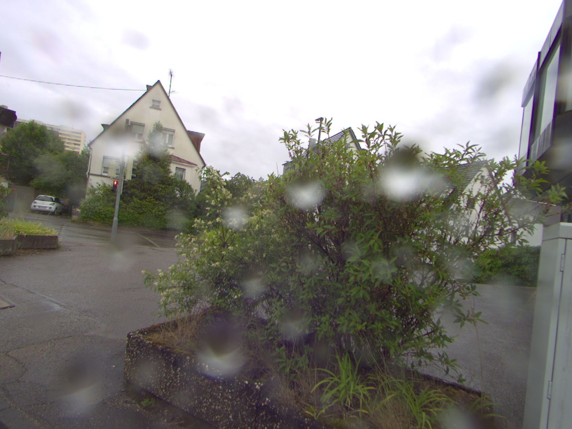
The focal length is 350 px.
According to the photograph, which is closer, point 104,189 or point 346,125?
point 346,125

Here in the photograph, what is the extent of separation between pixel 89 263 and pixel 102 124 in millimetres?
26029

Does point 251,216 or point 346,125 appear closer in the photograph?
point 346,125

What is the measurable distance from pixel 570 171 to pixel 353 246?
29.8 feet

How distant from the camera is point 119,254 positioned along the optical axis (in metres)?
9.41

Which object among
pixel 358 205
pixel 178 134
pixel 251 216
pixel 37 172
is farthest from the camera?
pixel 37 172

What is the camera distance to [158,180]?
24719mm

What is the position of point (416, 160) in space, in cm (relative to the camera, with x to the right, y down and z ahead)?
(82, -33, 229)

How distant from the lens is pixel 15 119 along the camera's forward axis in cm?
543

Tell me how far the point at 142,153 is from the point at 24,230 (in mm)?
17941

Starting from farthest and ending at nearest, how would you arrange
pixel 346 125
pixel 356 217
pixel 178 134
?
pixel 178 134 → pixel 346 125 → pixel 356 217

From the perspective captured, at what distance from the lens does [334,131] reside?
2498 mm

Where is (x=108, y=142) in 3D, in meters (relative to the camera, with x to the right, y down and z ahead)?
(-13.31, -5.15, 25.81)

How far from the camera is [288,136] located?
2587mm

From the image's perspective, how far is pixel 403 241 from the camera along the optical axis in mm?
2178

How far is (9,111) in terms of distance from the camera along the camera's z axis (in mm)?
5379

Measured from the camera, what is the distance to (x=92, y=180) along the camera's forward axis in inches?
1001

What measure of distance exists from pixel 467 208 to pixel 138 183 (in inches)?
965

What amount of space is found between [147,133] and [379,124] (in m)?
27.6

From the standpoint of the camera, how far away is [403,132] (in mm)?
2184

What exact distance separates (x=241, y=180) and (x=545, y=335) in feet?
113

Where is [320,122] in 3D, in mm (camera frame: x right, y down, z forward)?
(233, -602, 2435)

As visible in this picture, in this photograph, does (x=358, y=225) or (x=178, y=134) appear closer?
(x=358, y=225)
